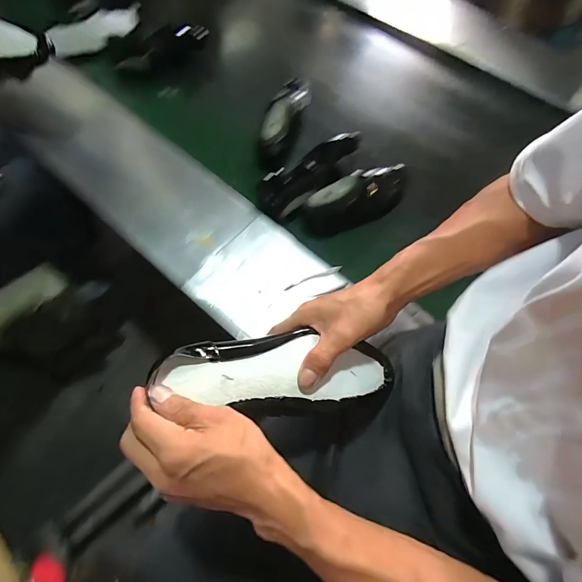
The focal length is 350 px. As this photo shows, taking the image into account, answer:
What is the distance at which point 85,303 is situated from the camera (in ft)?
3.770

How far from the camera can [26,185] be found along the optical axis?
85.4cm

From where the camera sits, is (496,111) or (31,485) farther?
(31,485)

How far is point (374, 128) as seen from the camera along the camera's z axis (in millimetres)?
913

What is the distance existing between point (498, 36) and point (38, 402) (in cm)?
196.3

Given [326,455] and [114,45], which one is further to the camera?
[114,45]

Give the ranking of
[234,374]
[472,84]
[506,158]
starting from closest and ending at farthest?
[234,374]
[506,158]
[472,84]

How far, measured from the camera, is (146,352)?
1.449 metres

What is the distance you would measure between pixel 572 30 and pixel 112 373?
201.5 centimetres

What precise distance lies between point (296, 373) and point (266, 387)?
0.033 m

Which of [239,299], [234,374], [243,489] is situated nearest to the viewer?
[243,489]

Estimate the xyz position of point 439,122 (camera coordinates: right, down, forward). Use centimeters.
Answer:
(39.0, -44.4, 91.8)

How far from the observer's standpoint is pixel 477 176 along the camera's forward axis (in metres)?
0.782

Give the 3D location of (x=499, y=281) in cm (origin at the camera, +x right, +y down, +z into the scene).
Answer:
(21.1, -1.0, 35.4)

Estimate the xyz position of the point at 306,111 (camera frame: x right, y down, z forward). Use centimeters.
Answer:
(4.1, -45.8, 89.0)

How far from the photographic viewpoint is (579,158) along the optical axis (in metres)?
0.289

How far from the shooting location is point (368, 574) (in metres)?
0.263

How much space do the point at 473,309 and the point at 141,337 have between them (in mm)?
1320

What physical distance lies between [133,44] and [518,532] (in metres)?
1.225

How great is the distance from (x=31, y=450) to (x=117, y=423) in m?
0.284

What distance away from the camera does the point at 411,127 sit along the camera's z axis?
91.7 centimetres

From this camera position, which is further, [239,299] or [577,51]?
[577,51]

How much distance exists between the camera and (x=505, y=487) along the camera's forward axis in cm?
30.6
